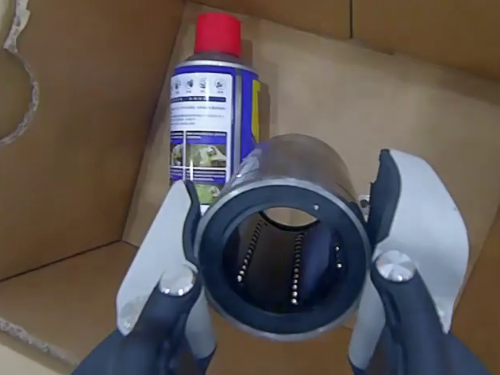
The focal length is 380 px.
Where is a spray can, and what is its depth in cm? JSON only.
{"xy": [204, 116], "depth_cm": 23.9}
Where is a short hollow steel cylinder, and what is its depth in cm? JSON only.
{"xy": [286, 258], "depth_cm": 12.9}
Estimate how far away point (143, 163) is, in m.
0.333
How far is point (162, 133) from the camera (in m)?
0.328
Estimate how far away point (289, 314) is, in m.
0.108
